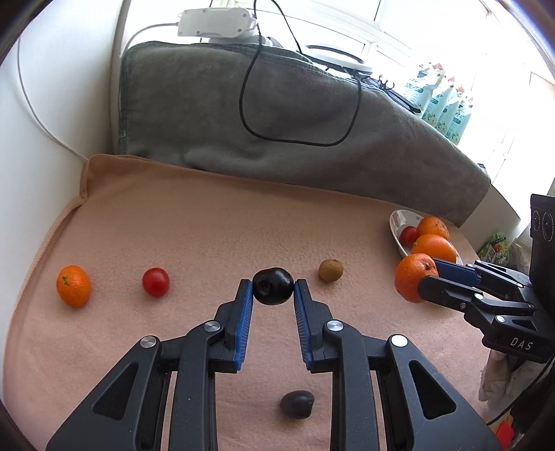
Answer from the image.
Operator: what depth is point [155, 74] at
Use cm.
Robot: 19.2 cm
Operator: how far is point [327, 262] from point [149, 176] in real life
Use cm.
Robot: 25.9 cm
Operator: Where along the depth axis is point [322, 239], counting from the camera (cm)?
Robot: 26.6 cm
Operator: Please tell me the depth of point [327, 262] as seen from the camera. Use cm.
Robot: 21.4 cm
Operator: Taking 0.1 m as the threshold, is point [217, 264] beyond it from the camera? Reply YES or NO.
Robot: YES
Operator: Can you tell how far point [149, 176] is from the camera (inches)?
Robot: 10.1 in
